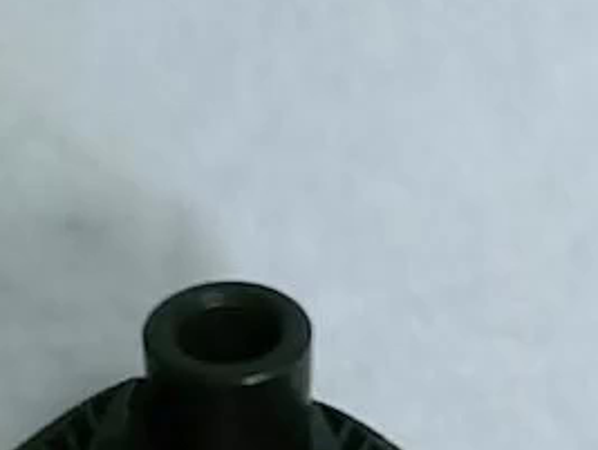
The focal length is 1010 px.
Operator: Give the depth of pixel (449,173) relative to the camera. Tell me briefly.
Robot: Somewhere near 14.8 centimetres.
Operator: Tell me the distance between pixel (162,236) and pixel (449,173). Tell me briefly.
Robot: The distance is about 4.3 centimetres.
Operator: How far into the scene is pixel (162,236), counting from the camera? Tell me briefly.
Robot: It's about 14.8 centimetres away.
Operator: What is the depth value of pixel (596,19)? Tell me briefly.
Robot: The depth is 14.9 centimetres.
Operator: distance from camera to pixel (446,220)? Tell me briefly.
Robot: Somewhere near 14.8 centimetres.
